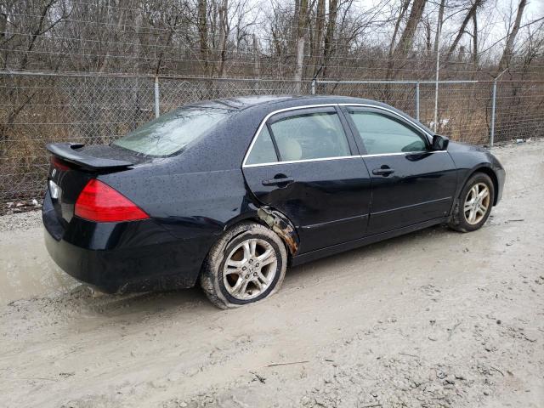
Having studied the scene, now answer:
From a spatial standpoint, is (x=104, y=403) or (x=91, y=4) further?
(x=91, y=4)

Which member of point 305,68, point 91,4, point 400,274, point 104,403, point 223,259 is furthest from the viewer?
point 305,68

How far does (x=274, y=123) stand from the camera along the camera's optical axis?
11.8 feet

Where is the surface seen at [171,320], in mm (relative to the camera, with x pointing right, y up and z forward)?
(-735, -847, 3287)

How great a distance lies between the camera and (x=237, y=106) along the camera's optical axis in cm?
368

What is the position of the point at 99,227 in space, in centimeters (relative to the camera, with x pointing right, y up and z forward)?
(-108, -15, 280)

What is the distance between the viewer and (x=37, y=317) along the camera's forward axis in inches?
132

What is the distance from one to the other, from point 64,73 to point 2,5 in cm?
185

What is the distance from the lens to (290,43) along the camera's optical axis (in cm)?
941

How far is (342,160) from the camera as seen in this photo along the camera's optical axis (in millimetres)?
3850

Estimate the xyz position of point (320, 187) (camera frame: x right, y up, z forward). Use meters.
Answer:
(0.40, 0.13, 3.64)

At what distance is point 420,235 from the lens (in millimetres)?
4984

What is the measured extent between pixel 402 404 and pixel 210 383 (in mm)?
1051

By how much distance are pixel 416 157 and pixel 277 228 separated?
1.72 metres

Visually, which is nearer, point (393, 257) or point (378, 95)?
point (393, 257)

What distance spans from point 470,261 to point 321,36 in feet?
24.0

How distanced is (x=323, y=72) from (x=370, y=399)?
825 centimetres

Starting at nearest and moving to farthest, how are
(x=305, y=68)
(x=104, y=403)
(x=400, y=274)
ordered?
(x=104, y=403), (x=400, y=274), (x=305, y=68)

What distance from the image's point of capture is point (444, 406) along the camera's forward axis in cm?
232

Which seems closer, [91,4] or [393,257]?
[393,257]

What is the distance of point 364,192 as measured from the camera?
3.90m

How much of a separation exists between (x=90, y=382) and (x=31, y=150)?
4884 millimetres

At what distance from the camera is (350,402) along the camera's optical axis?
2.38 metres
